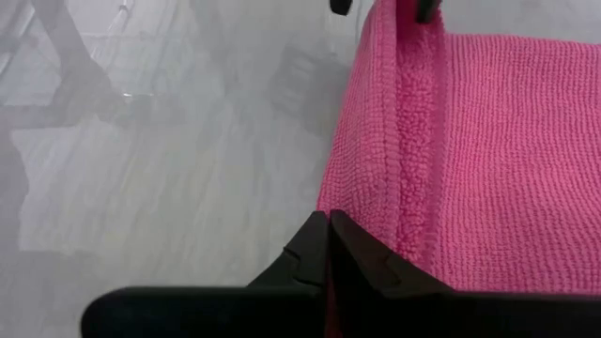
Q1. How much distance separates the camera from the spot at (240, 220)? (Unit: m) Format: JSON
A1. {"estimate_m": 0.128}

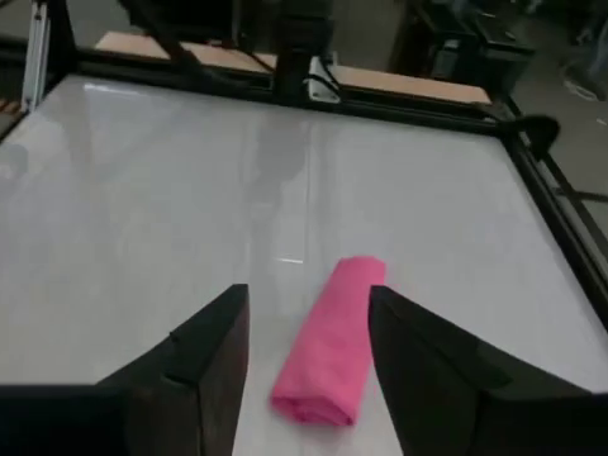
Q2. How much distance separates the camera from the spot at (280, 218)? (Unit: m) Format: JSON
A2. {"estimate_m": 0.489}

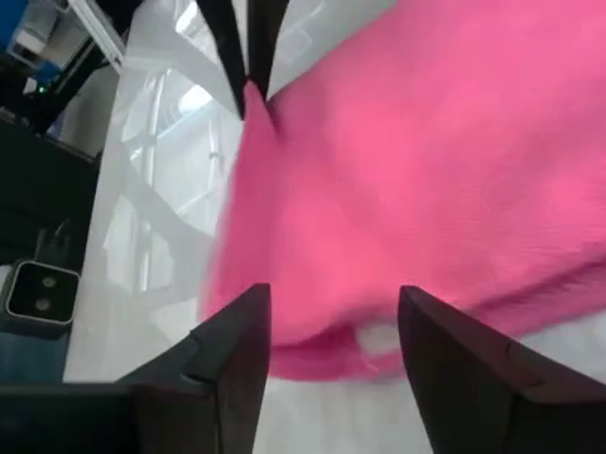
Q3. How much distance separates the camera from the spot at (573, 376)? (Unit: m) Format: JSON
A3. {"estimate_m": 0.062}

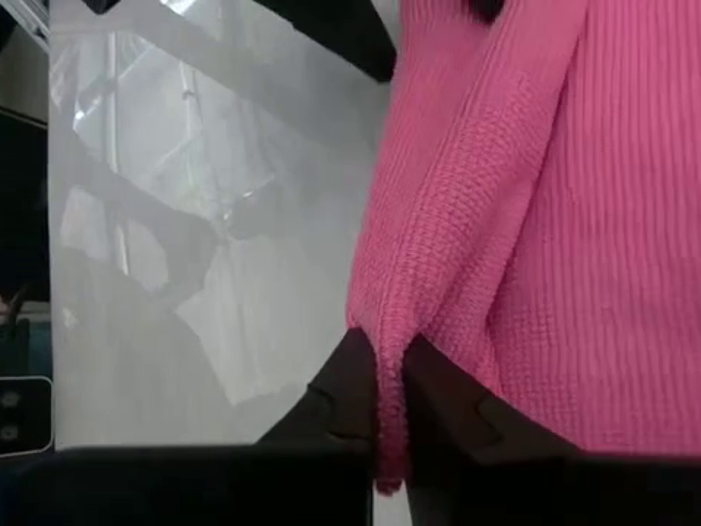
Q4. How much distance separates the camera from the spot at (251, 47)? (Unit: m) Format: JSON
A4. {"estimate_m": 0.219}

